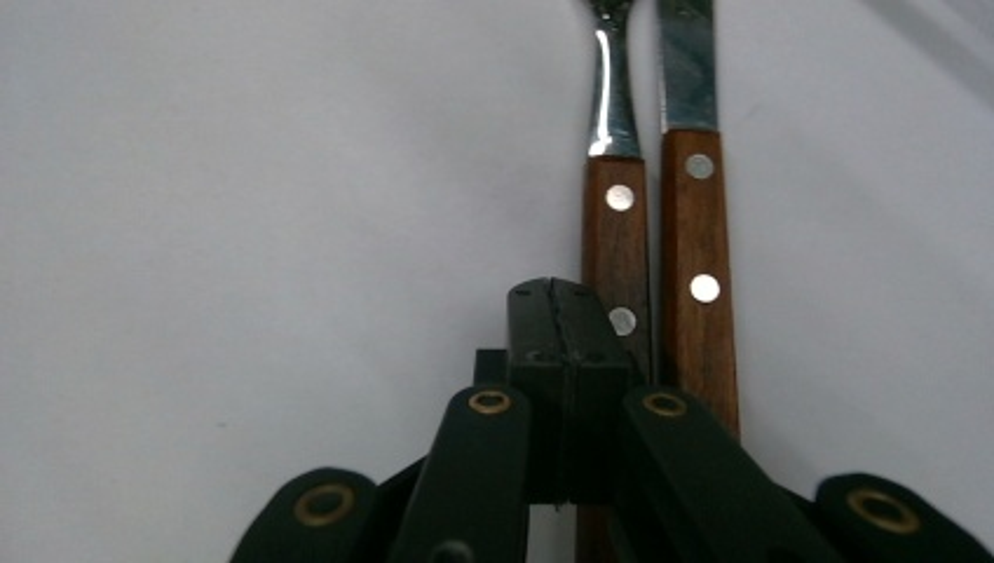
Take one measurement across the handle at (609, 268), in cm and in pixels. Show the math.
Actual size: about 1.2 cm
Edges: (582, 270), (647, 267)
Apparent size = sqrt((647 - 582)^2 + (270 - 267)^2) = 65 px
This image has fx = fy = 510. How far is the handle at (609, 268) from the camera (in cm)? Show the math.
Distance from the camera = focal length * actual size / apparent size = 510 * 1.2 / 65 = 9.4 cm
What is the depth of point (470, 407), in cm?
6.2
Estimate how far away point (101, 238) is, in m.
0.117
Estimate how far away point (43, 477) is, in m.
0.106
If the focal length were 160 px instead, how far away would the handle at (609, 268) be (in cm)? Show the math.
Distance from the camera = focal length * actual size / apparent size = 160 * 1.2 / 65 = 3.0 cm
